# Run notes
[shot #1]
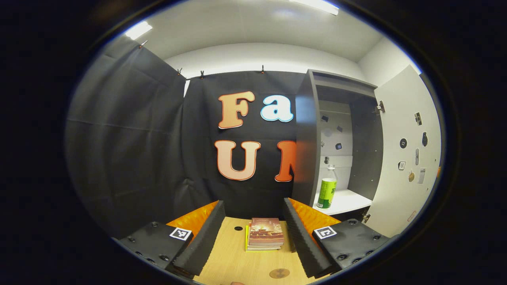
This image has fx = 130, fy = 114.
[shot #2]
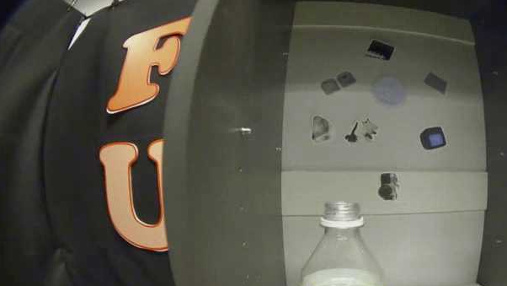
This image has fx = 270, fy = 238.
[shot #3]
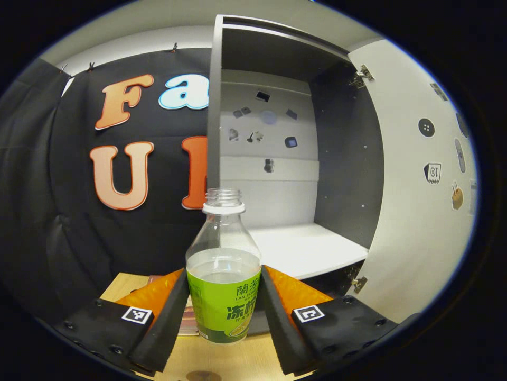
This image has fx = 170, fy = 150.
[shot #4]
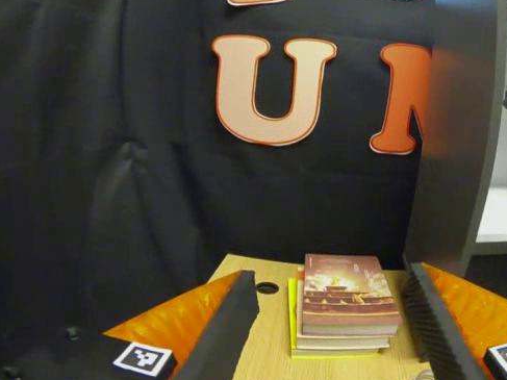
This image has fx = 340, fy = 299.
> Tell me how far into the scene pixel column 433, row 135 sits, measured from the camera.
~57 centimeters.
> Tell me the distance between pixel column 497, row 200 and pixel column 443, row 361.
~57 centimeters.
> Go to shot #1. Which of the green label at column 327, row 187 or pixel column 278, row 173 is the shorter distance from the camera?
The green label at column 327, row 187.
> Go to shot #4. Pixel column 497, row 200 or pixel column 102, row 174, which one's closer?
Pixel column 497, row 200.
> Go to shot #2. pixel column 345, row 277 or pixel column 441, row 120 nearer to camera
Pixel column 345, row 277.
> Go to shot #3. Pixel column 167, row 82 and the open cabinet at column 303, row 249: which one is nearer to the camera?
The open cabinet at column 303, row 249.
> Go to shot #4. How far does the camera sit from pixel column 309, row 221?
~94 centimeters.
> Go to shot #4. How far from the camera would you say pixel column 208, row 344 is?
~10 centimeters.
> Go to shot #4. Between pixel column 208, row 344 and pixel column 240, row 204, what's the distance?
~90 centimeters.
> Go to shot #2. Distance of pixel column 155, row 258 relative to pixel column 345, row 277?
~67 centimeters.
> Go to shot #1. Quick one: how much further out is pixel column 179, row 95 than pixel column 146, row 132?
~33 centimeters.
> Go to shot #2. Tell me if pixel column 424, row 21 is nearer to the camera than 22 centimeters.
No.
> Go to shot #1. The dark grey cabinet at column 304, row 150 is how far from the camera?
~52 centimeters.
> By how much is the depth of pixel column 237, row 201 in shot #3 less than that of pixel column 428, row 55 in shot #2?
29 centimeters.
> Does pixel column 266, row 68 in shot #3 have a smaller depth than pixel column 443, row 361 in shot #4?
No.
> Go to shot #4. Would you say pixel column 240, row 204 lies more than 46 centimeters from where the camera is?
Yes.
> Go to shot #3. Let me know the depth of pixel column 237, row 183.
~50 centimeters.
